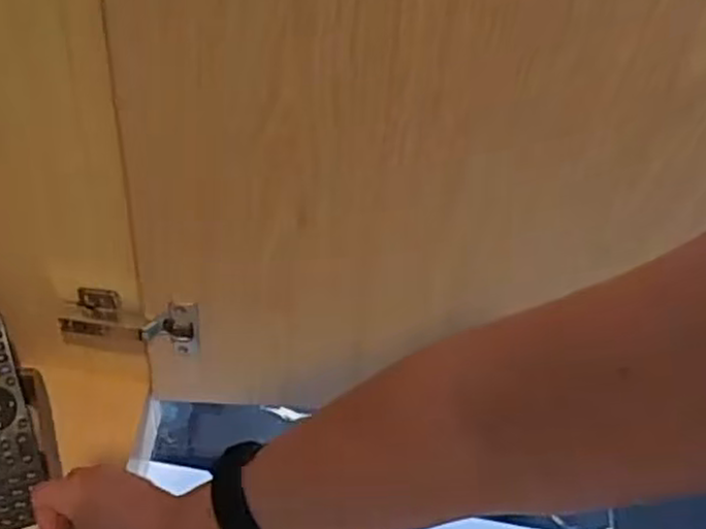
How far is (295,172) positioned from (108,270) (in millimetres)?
169

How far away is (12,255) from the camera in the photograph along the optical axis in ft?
1.780

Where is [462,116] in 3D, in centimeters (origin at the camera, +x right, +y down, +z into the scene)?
(5.3, -7.8, 45.4)

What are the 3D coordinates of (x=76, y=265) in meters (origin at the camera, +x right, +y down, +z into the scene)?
(-0.204, -0.001, 0.551)

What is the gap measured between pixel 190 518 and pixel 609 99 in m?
0.325

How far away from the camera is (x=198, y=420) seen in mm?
693

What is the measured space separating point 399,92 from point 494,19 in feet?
0.183

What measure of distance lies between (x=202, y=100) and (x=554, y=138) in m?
0.191

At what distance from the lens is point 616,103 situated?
1.490 feet

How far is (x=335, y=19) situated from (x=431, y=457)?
218 mm

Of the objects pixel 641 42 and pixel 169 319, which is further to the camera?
pixel 169 319

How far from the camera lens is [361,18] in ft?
1.342

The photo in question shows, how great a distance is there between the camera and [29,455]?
0.513m

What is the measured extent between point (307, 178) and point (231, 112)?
63 millimetres

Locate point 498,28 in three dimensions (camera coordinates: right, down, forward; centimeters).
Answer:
(6.5, -11.3, 42.2)

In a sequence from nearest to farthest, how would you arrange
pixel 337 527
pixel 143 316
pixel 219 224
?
pixel 337 527
pixel 219 224
pixel 143 316

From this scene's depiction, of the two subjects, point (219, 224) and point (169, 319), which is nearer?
point (219, 224)

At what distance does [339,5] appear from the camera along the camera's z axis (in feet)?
1.320

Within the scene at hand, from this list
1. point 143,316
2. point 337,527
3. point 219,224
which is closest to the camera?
point 337,527

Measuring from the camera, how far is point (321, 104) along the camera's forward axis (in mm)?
447

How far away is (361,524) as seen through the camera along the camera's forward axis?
1.339 feet

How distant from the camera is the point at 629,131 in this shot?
46.4cm

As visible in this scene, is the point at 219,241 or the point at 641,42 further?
the point at 219,241
